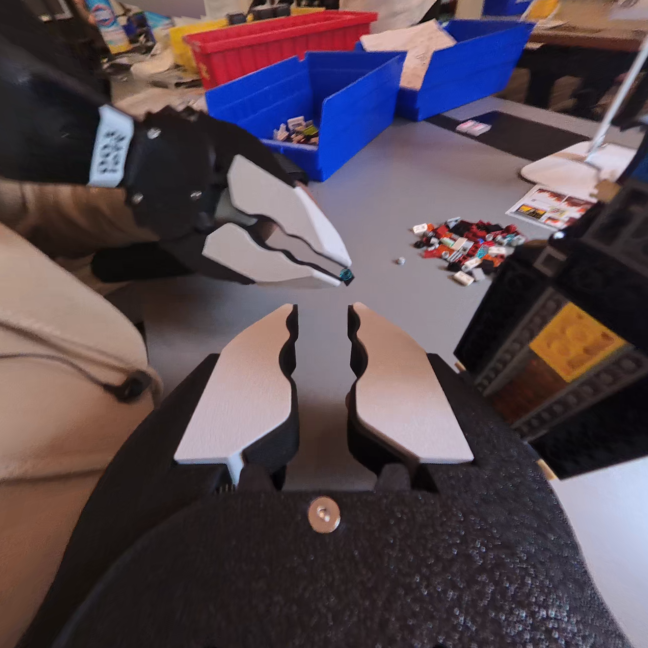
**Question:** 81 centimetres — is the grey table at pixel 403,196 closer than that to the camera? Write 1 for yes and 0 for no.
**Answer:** 1

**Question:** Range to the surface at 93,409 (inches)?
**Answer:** 6.0

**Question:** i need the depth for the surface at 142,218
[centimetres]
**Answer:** 17.8

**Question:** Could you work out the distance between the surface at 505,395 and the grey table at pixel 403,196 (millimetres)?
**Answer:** 331

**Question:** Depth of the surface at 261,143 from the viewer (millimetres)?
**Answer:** 158

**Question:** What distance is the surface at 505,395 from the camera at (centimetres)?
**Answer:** 11.9

